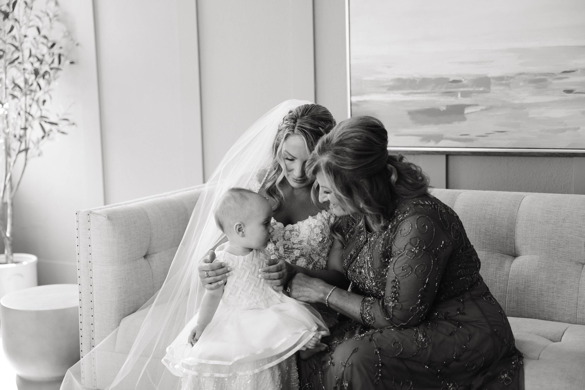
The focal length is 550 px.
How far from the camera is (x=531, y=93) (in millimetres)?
2908

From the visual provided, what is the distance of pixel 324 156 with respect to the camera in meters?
1.86

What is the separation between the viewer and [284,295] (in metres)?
2.01

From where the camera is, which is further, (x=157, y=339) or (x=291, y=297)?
(x=157, y=339)

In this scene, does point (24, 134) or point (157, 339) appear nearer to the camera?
point (157, 339)

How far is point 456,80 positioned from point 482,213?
0.84 metres

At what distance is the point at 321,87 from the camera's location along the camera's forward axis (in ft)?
11.6

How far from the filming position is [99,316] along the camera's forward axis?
268 centimetres

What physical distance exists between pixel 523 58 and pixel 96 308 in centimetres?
251

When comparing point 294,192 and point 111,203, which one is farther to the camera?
point 111,203

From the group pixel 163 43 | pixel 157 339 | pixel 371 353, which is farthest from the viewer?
pixel 163 43

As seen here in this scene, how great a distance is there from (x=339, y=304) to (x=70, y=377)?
55.9 inches

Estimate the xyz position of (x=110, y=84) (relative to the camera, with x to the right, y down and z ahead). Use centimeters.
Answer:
(-140, -85, 427)

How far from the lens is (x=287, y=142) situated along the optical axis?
232 centimetres

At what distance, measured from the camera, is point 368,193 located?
185 centimetres

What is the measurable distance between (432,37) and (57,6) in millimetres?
2980

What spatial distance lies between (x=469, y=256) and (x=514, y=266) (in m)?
0.77

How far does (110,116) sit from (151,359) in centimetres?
248

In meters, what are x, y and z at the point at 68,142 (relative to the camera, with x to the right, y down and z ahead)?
(-1.83, -0.43, 4.54)

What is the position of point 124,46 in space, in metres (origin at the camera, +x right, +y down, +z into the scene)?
(-1.26, -1.11, 4.17)

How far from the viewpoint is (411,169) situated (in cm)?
194

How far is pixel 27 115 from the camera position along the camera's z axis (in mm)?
4371

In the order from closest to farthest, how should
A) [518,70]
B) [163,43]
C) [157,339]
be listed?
[157,339] < [518,70] < [163,43]
